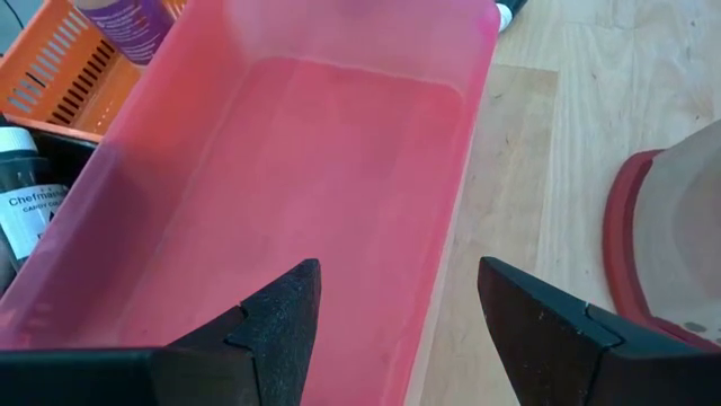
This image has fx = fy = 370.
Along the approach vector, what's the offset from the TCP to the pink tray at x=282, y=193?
5.3 inches

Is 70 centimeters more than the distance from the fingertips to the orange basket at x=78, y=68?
Yes

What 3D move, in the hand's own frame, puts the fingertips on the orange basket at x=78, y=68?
8.9 inches to the left, then 2.4 inches up, then 7.6 inches forward

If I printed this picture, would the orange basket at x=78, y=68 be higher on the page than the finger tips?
Yes

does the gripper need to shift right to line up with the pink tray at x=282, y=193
No

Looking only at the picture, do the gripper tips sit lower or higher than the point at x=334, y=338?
Higher

